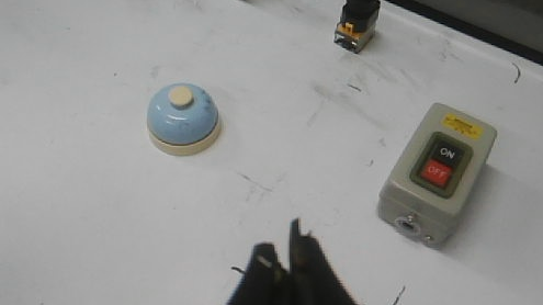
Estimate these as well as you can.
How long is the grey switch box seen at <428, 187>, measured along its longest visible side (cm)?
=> 10.6 cm.
